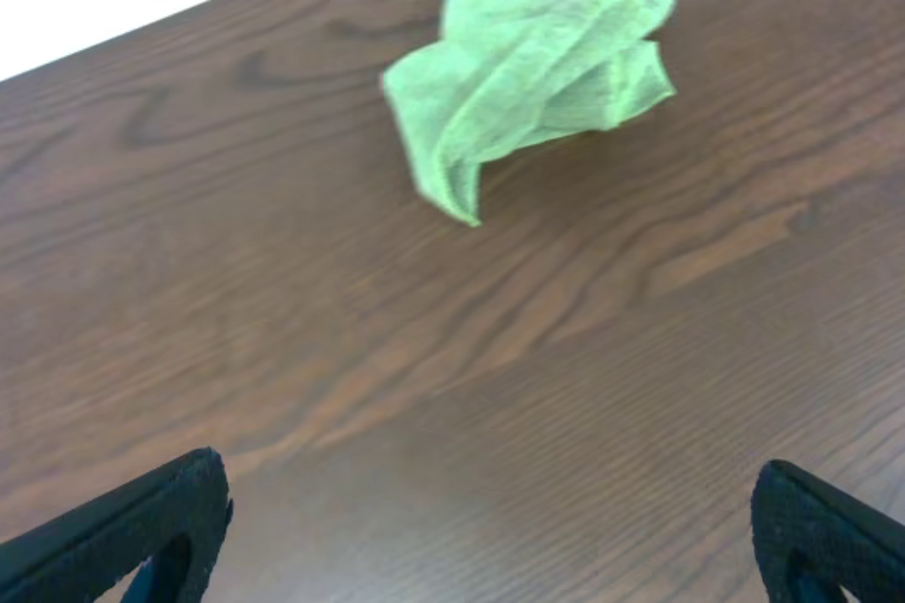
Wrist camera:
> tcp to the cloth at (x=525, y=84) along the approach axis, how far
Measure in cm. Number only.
27.8
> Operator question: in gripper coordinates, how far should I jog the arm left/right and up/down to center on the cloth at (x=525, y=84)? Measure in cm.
right by 2.2, up by 5.3
